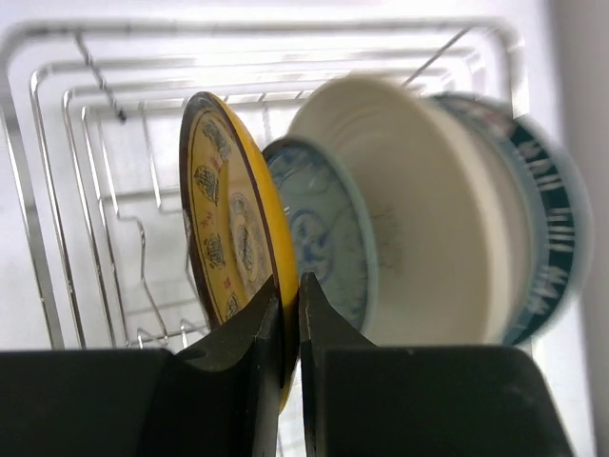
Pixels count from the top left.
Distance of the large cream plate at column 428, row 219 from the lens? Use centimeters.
Approximately 18.3 centimeters.
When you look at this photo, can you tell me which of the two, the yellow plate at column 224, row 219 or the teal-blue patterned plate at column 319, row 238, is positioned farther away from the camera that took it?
The teal-blue patterned plate sits farther back.
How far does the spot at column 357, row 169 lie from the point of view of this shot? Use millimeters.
Depth: 228 millimeters.
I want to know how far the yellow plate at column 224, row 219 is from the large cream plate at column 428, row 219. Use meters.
Straight line: 0.106 meters.
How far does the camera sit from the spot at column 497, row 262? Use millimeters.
The depth is 146 millimeters.
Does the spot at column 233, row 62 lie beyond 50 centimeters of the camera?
No.
